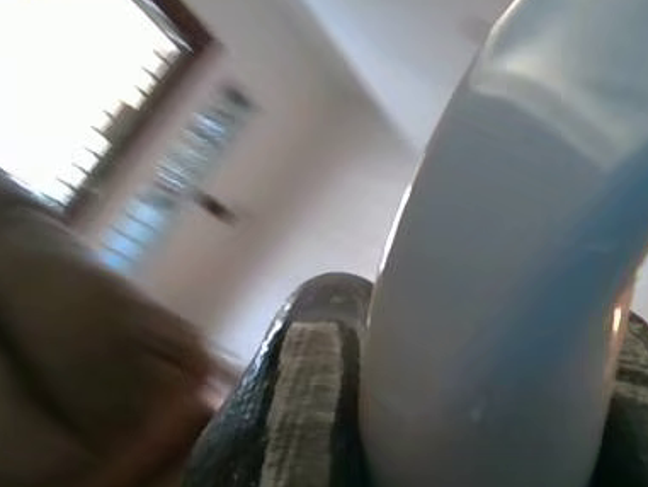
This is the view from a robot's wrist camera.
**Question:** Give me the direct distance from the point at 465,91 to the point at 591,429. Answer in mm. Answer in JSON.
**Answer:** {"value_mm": 32}

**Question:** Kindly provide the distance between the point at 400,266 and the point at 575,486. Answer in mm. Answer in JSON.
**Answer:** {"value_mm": 24}

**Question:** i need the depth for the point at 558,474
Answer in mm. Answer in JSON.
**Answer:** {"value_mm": 56}

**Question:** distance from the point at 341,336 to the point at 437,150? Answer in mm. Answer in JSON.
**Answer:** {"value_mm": 20}

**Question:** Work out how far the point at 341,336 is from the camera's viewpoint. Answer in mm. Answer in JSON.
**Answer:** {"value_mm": 68}

